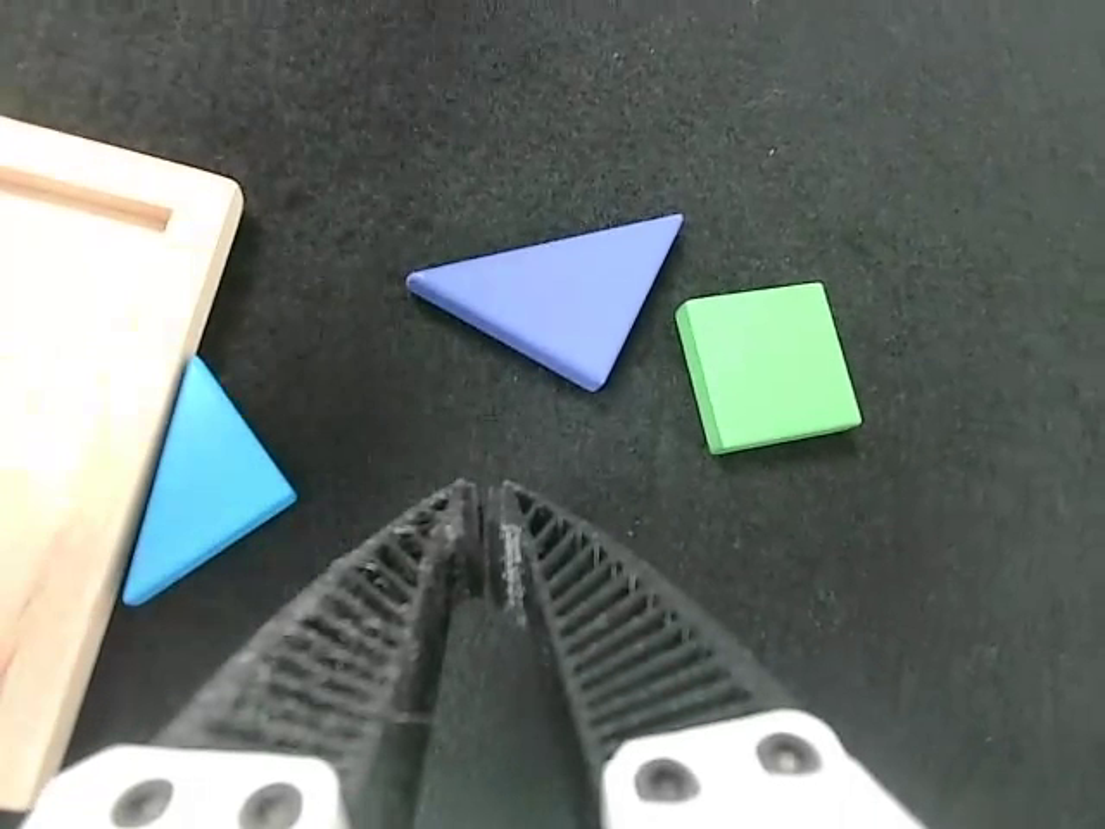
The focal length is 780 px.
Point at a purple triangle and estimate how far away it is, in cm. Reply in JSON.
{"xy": [561, 294], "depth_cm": 17.3}
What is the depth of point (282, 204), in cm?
17.3
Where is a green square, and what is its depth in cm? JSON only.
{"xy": [767, 368], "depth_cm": 17.7}
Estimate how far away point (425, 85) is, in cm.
18.9
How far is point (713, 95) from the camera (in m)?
0.205
